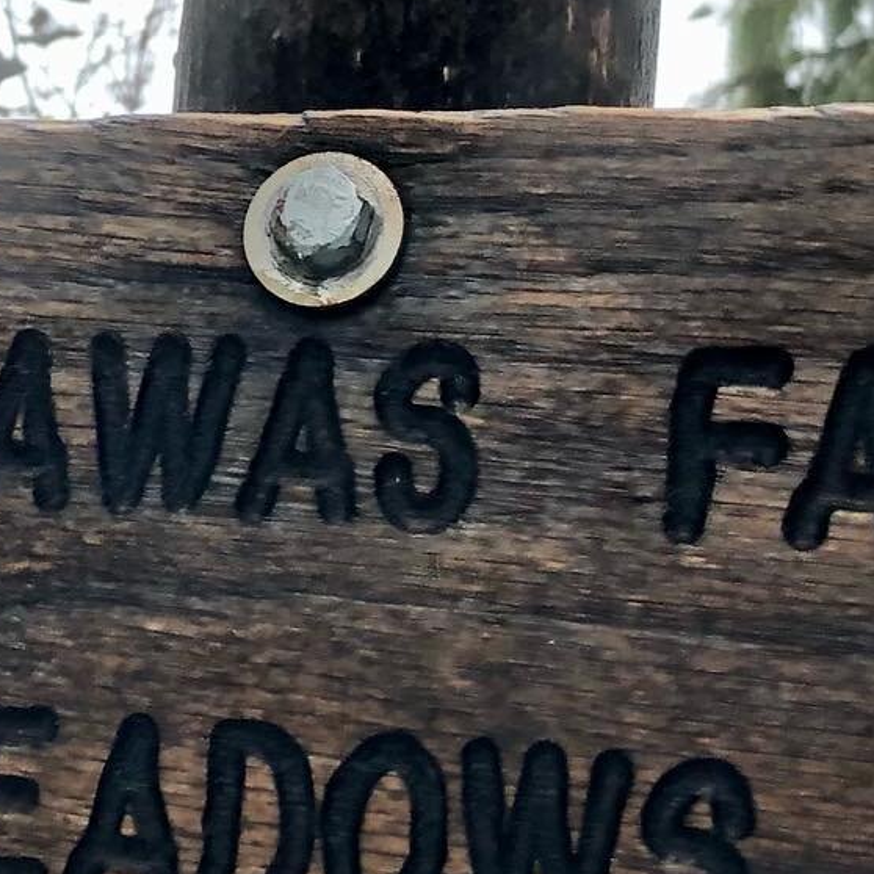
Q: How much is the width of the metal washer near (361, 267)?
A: 2.5 cm
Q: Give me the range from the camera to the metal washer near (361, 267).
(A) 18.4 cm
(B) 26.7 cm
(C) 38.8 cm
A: C
